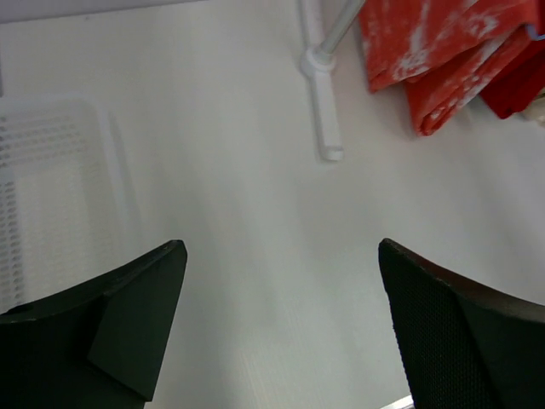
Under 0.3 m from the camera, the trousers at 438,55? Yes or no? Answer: no
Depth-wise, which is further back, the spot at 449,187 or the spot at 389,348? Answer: the spot at 449,187
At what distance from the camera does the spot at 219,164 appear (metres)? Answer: 0.499 m
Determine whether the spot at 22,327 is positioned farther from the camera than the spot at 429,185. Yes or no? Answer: no
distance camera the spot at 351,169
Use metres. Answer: 0.527 m
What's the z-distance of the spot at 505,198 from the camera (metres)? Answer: 0.552 m
